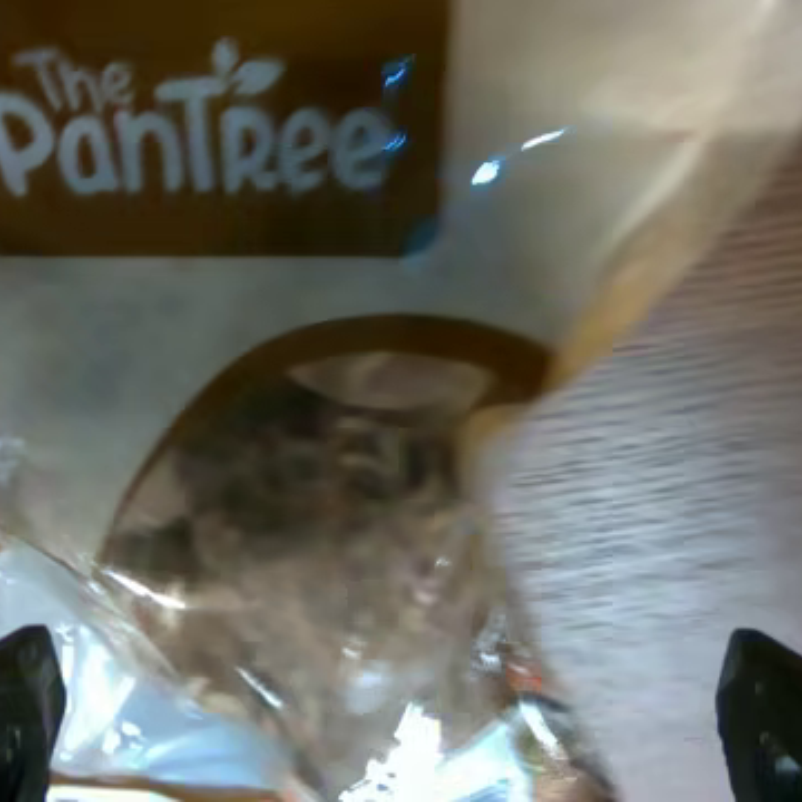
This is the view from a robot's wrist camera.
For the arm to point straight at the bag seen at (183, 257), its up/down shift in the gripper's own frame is 0.048 m up.
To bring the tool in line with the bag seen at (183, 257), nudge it left.
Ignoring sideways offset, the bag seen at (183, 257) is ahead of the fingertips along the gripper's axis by 0.025 m.
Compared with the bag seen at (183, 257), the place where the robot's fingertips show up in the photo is lower.
